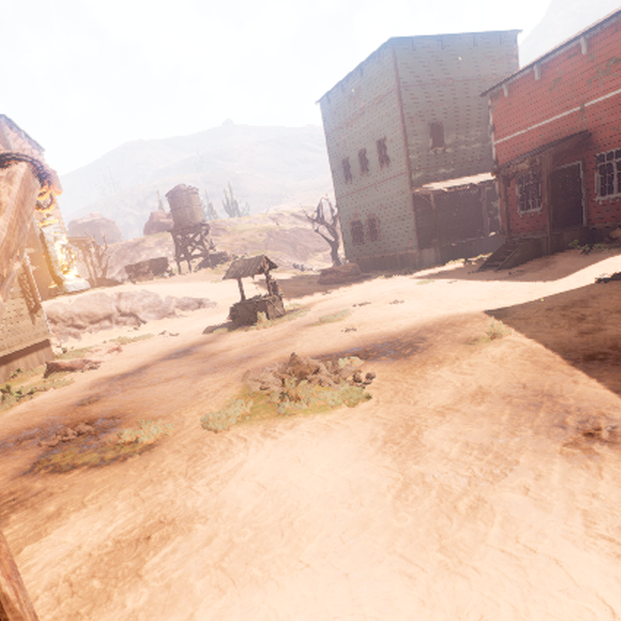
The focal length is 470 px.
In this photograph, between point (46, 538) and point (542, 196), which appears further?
point (542, 196)

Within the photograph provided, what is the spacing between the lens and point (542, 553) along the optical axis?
3.14 m

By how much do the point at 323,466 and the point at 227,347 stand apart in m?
8.95

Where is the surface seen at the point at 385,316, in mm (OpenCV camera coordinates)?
(2011, 225, 13111)

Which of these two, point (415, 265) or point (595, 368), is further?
point (415, 265)

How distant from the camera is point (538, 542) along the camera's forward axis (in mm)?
3258

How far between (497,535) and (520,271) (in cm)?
1416

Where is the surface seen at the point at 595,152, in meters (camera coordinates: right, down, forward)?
(9.69, -5.26, 17.54)

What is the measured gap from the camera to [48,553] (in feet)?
13.6

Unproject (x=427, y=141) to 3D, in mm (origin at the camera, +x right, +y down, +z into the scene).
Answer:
(5977, -8641, 26135)

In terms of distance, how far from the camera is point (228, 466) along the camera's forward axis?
17.7 feet

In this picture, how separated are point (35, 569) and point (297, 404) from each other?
4.02m

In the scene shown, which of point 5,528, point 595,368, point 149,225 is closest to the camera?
point 5,528

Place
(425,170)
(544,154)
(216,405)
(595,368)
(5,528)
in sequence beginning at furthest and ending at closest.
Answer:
(425,170) > (544,154) > (216,405) > (595,368) > (5,528)

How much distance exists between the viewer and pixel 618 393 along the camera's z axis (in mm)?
5557

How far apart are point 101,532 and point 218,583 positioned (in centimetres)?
174

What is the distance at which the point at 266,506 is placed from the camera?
435cm

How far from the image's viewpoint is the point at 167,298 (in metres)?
25.4

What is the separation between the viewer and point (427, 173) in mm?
26227

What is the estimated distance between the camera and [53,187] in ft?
8.73

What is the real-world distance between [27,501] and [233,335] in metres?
10.4

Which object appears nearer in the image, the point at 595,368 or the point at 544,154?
the point at 595,368

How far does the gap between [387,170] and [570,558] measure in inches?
1025
